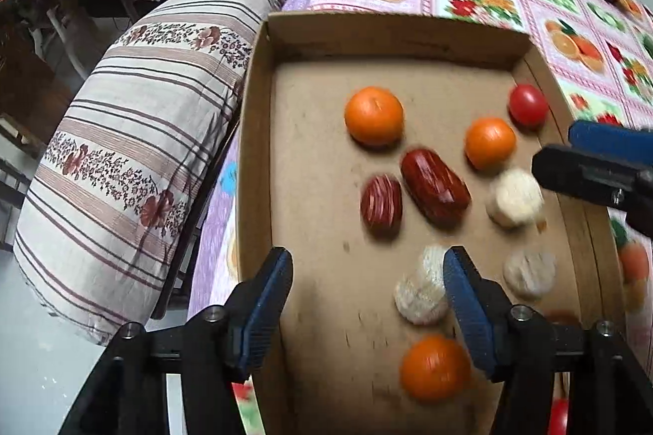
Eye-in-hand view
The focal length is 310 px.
In a top-to-bottom list of what's in the photo, would the orange located at x=436, y=367 be placed ahead of the date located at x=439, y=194? Answer: No
If this photo were placed immediately to the left of another photo, would the striped cushion located at x=120, y=173 be closer to the join than to this photo's outer edge? Answer: No
If the image were mistakenly rotated 180 degrees, which side of centre would the date land on, left or right? Answer: Left
